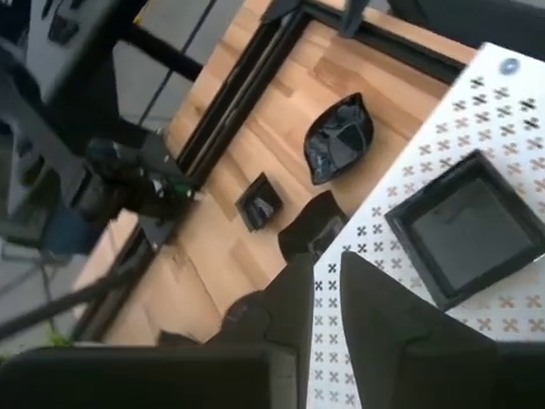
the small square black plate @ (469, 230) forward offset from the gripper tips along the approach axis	7.9 centimetres.
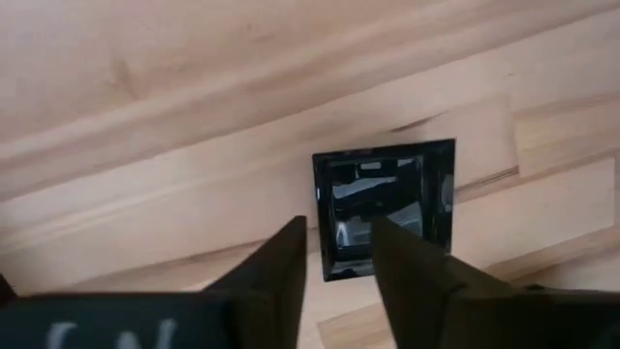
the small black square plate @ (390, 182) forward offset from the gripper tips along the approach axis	3.3 centimetres.
